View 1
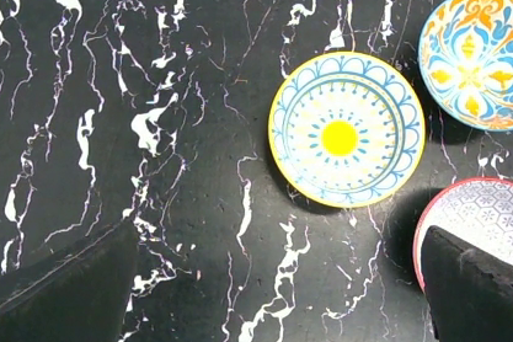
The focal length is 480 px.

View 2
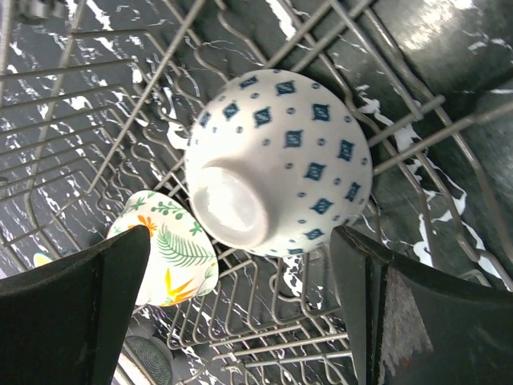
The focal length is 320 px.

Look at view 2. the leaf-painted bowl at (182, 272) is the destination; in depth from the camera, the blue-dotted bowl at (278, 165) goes farther
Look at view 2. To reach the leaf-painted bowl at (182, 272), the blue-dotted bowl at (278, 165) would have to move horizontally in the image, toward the left.
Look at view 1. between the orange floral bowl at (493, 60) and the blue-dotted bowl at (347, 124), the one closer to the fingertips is the blue-dotted bowl.
